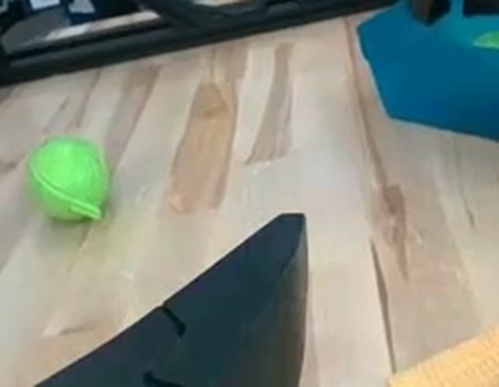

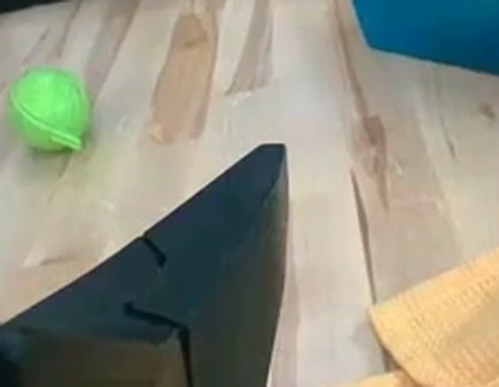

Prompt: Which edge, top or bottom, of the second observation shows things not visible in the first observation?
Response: Bottom

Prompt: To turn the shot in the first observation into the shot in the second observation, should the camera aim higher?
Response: No

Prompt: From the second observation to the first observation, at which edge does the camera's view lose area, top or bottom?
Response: Bottom

